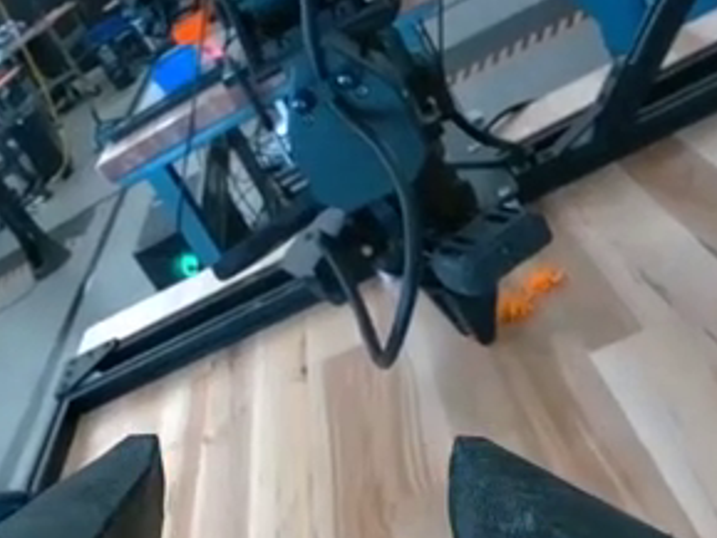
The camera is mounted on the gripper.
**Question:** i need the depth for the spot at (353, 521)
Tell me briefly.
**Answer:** From where the picture was taken, the spot at (353, 521) is about 445 mm away.

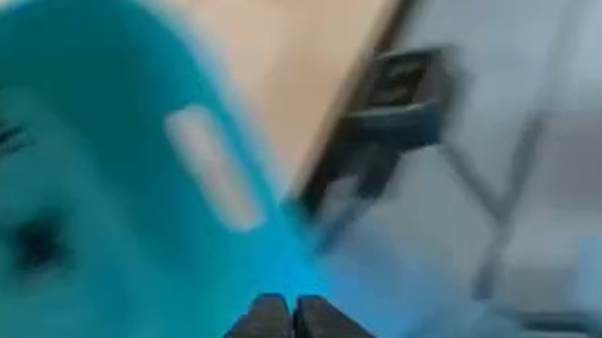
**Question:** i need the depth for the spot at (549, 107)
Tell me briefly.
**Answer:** From where the picture was taken, the spot at (549, 107) is about 2474 mm away.

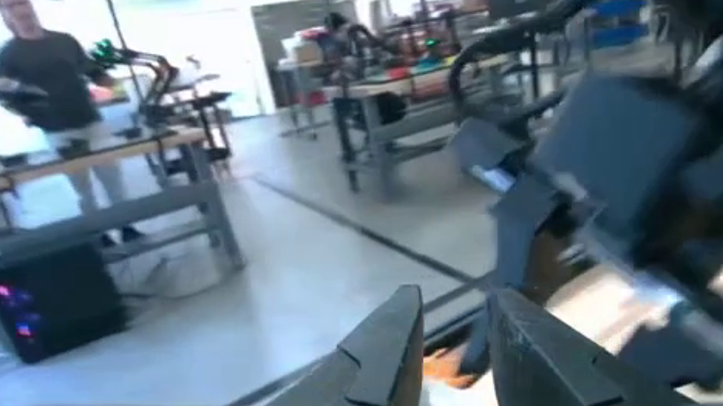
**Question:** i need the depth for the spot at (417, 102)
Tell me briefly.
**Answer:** From where the picture was taken, the spot at (417, 102) is about 4125 mm away.

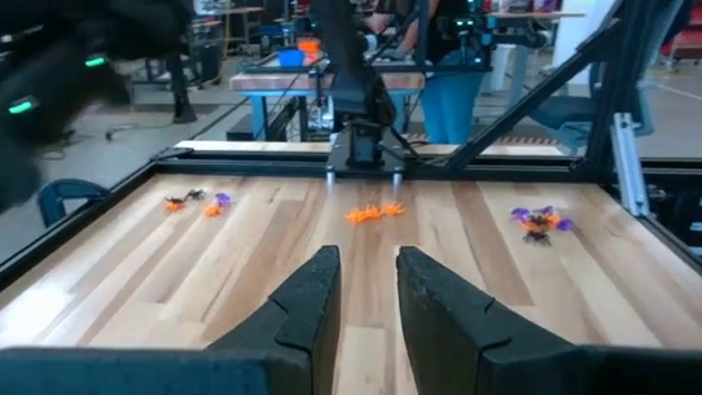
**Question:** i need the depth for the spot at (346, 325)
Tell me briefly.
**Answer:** From where the picture was taken, the spot at (346, 325) is about 381 mm away.

